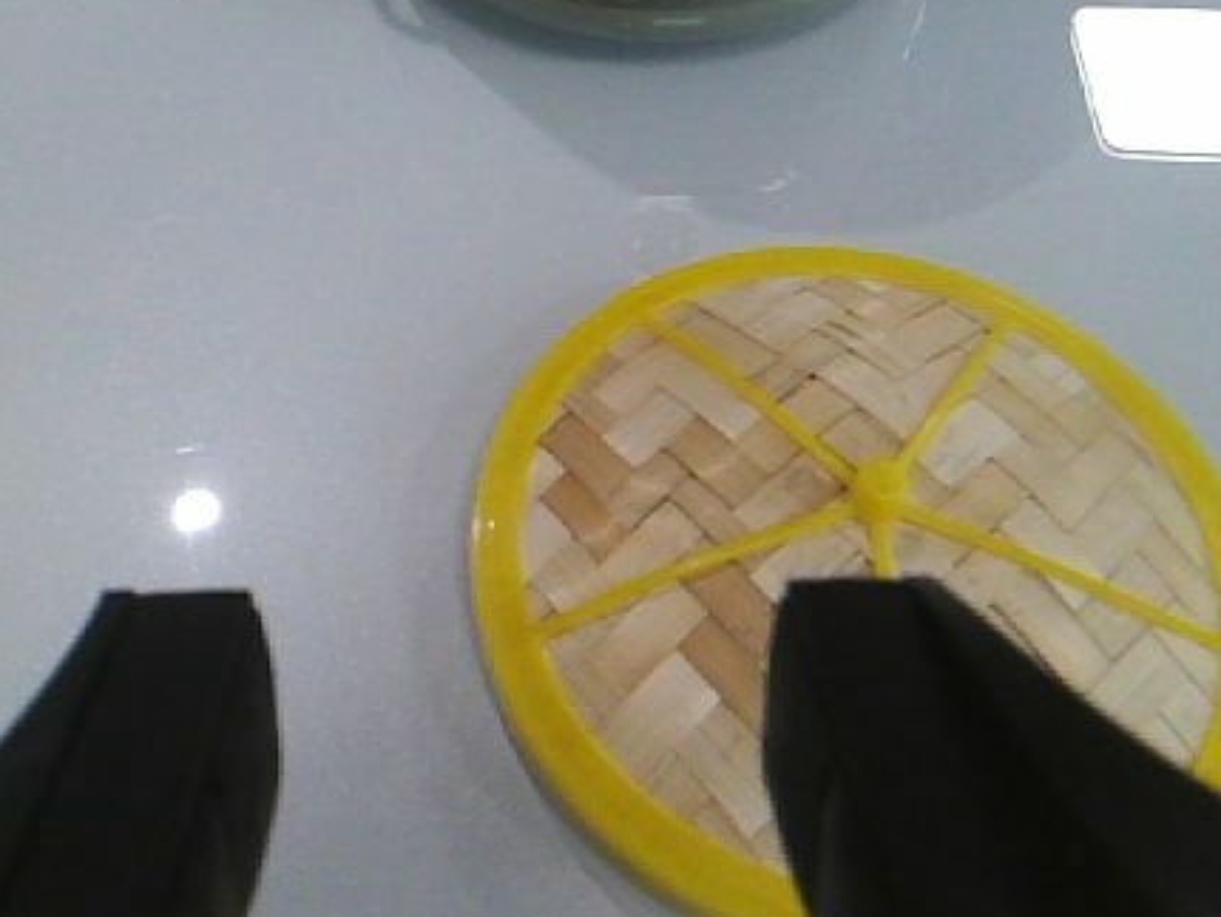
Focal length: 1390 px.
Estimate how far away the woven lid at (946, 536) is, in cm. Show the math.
True size ~ 21.9 cm
Edges: (504, 699), (1197, 444)
Size in the image = sqrt((1197 - 504)**2 + (699 - 444)**2) = 738 px
Distance = focal length * true size / size in the image = 1390 * 21.9 / 738 = 41.2 cm
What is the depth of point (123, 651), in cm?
9.8
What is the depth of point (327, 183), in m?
0.52
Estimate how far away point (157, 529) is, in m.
0.43
